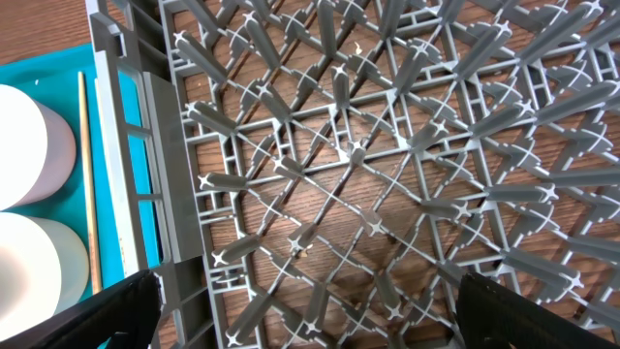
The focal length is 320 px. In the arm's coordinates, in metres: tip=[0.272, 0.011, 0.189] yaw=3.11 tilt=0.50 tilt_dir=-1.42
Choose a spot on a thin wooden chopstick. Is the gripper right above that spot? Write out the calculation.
Thin wooden chopstick: at (84, 131)
Going straight down, the gripper lands at: (330, 224)
Error right in the image ≈ -0.254 m
Error up in the image ≈ 0.092 m
Image right, in the arm's axes = (cos(yaw), sin(yaw)) = (cos(3.11), sin(3.11)) = (-1.000, 0.032)
Image up, in the arm's axes = (-sin(yaw), cos(yaw)) = (-0.032, -1.000)
Move = error right × image right + error up × image up = -0.254 × (-1.000, 0.032) + 0.092 × (-0.032, -1.000) = (0.251, -0.100) m
New position = tip + move = (0.272, 0.011) + (0.251, -0.100) = (0.523, -0.089) m
Distance to move = √(0.251² + (-0.100)²) = 0.270 m
Lined up (within 0.02 m)? 0.270 ≥ 0.02, so no
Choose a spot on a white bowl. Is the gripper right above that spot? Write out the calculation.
White bowl: at (37, 141)
Going straight down, the gripper lands at: (330, 224)
Error right in the image ≈ -0.263 m
Error up in the image ≈ 0.076 m
Image right, in the arm's axes = (cos(yaw), sin(yaw)) = (cos(3.11), sin(3.11)) = (-1.000, 0.032)
Image up, in the arm's axes = (-sin(yaw), cos(yaw)) = (-0.032, -1.000)
Move = error right × image right + error up × image up = -0.263 × (-1.000, 0.032) + 0.076 × (-0.032, -1.000) = (0.261, -0.084) m
New position = tip + move = (0.272, 0.011) + (0.261, -0.084) = (0.533, -0.073) m
Distance to move = √(0.261² + (-0.084)²) = 0.274 m
Lined up (within 0.02 m)? 0.274 ≥ 0.02, so no
